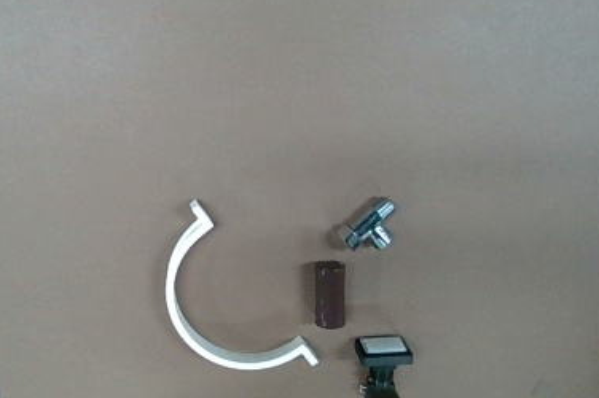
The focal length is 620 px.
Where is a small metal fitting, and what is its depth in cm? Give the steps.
Location: (365, 226)
Edges: (349, 247), (393, 212)
Size in pixels = √((393 − 349)² + (247 − 212)²) = 56 px
Real size ≈ 5.4 cm
Distance = focal length × real size / size in pixels = 620 × 5.4 / 56 = 59.8 cm
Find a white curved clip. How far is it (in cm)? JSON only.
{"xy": [295, 349], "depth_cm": 60.8}
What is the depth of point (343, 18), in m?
0.572
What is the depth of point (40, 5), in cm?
55.6
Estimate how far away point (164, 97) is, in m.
0.576
